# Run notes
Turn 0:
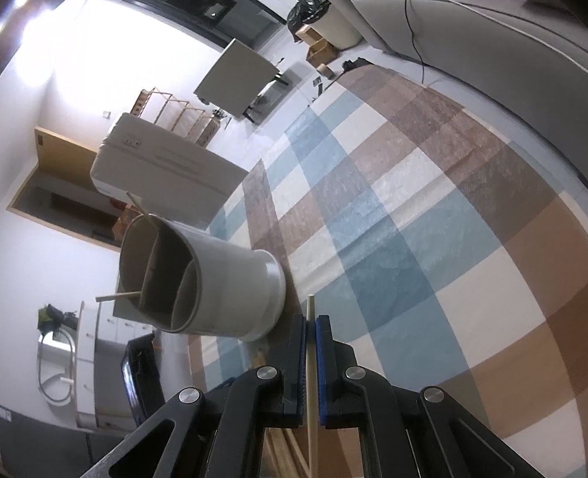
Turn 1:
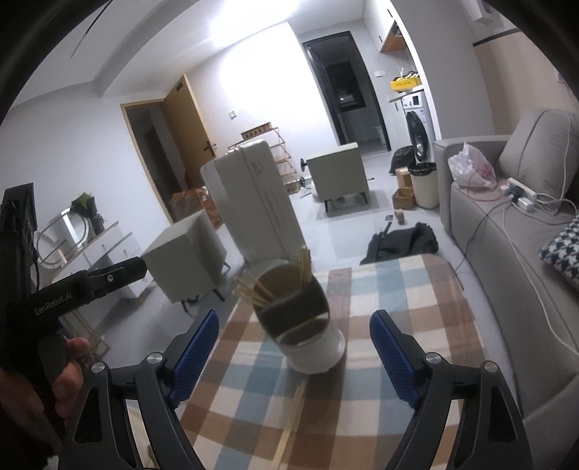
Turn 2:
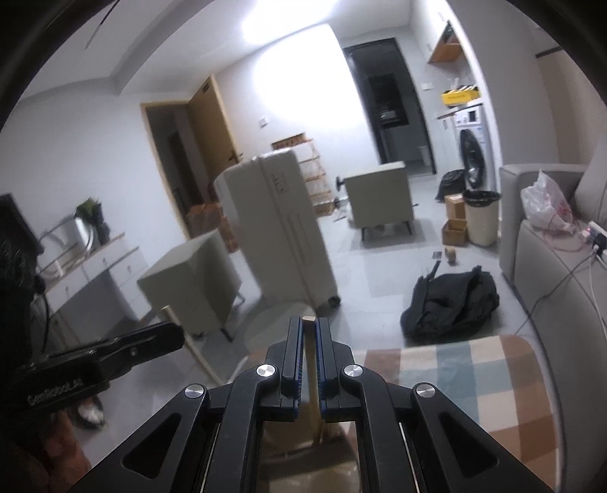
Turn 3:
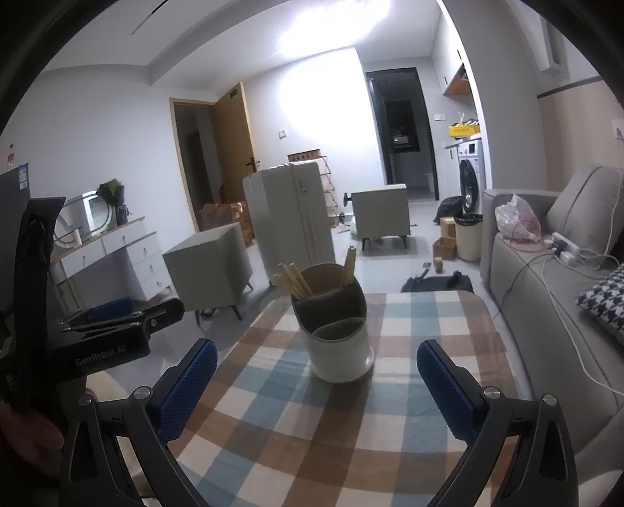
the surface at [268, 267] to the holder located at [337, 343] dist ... 119 cm
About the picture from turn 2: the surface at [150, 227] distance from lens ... 193 cm
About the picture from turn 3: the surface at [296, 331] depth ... 54 cm
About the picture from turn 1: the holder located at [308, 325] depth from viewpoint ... 33 cm
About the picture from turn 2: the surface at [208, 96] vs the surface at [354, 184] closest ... the surface at [354, 184]
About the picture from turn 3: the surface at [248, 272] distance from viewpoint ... 149 cm
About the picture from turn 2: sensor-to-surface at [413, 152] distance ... 320 cm
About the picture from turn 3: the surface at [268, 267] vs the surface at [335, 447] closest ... the surface at [335, 447]
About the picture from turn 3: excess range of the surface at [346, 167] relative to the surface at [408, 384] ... 238 cm
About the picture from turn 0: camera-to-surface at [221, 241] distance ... 26 cm
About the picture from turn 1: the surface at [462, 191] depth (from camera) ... 72 cm
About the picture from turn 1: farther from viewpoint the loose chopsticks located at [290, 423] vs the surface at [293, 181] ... the surface at [293, 181]
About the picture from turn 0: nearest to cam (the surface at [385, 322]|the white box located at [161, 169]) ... the surface at [385, 322]
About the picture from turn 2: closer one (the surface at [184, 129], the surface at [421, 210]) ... the surface at [421, 210]
